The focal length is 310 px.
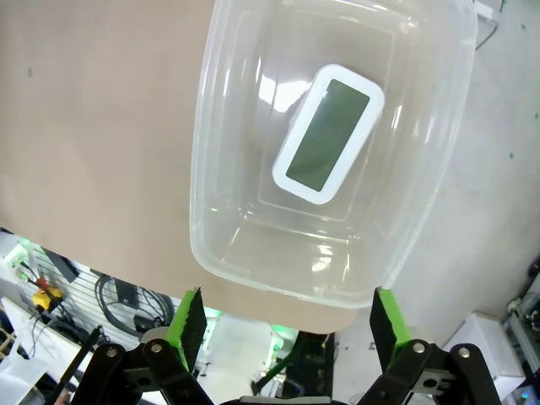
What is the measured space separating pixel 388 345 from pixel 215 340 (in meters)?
0.58

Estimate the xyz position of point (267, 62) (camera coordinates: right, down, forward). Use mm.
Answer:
(-3, -163, 311)

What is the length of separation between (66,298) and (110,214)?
0.63m

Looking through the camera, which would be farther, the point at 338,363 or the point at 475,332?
the point at 338,363

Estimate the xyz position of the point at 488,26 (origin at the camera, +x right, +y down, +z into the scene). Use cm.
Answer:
(90.4, -75.9, 86.5)

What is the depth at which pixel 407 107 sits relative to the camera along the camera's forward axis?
0.30 m

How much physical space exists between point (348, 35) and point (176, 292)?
0.45 m

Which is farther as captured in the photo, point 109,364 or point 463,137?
point 463,137

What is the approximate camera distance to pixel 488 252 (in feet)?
4.25

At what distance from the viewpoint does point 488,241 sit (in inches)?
50.08

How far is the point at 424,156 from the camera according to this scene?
27.6cm

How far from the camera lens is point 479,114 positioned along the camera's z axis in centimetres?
104.3

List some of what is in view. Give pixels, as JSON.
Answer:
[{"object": "clear plastic bin", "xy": [254, 252]}, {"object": "bare clock", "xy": [327, 132]}]

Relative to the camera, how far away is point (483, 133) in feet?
3.52

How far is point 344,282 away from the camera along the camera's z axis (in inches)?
12.92

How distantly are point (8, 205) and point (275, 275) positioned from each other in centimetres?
61.1

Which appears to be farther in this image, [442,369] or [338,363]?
[338,363]

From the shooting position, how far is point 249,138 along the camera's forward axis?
0.35 m
